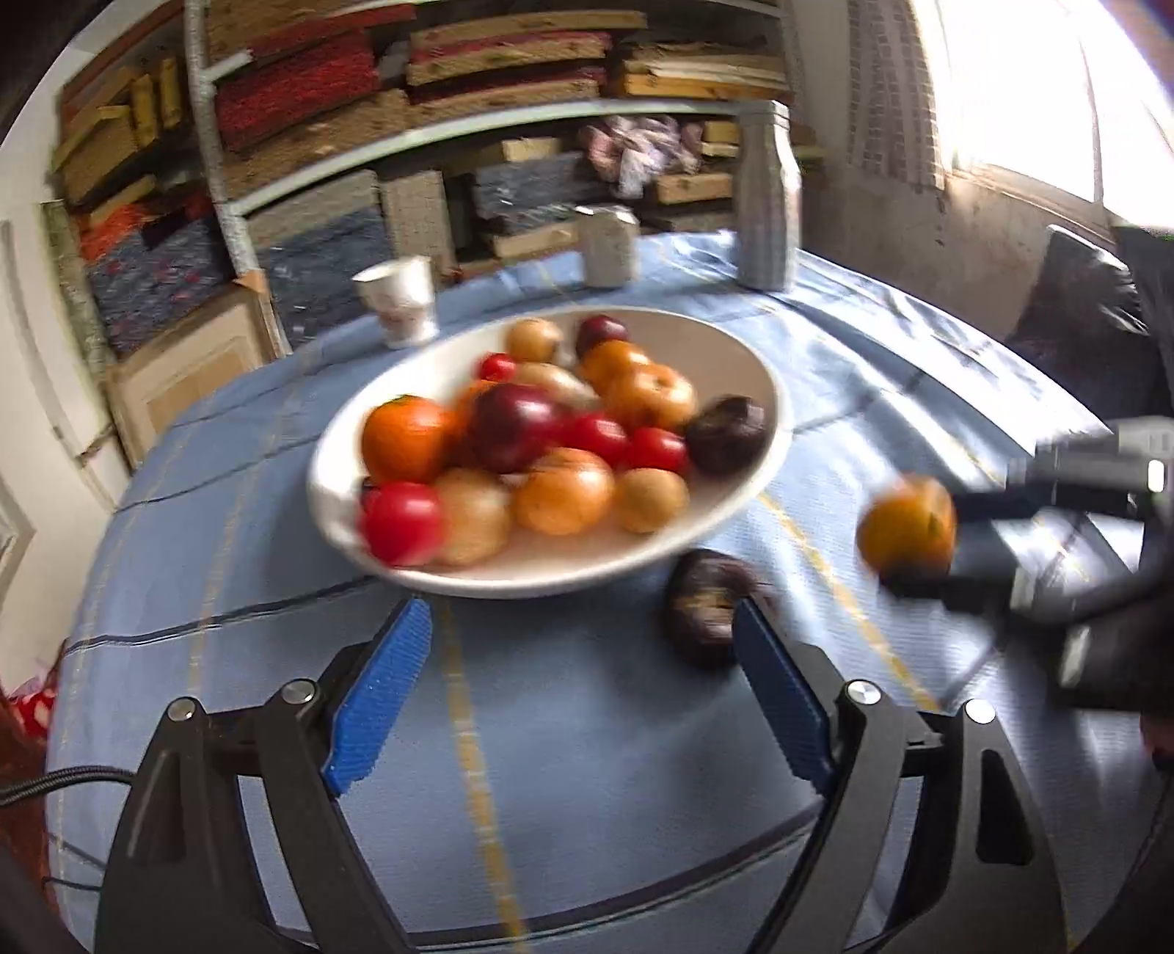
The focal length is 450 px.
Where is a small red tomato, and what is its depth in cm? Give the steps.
Location: (401, 521)
Endpoints: (400, 481), (400, 566)
Size in pixels = 566 − 481 = 85 px
True size ≈ 3.0 cm
Depth = focal length × true size ÷ size in pixels = 450 × 3.0 ÷ 85 = 15.9 cm
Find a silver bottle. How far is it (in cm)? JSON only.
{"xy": [768, 187], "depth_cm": 35.1}
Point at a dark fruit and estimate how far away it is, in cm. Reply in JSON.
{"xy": [727, 435], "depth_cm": 19.0}
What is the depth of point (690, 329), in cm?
28.6
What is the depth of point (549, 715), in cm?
14.4
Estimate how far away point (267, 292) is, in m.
0.944
